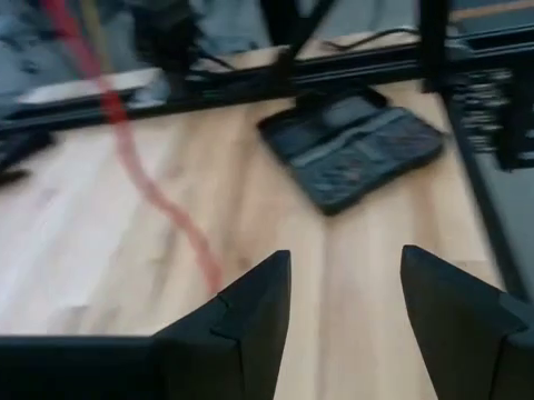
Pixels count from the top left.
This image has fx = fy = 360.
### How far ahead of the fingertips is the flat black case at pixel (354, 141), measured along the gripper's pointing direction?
It's 301mm.

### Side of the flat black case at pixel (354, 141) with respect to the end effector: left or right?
Right, no doubt.

